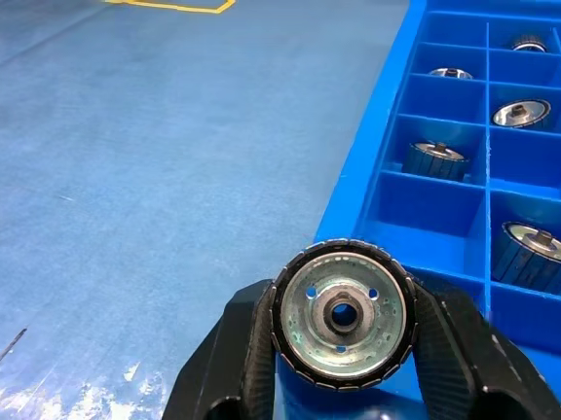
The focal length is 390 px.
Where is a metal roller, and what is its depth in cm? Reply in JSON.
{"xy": [344, 312], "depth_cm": 9.2}
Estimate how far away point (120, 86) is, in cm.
34.0
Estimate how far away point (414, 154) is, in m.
0.211
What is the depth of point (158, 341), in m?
0.171
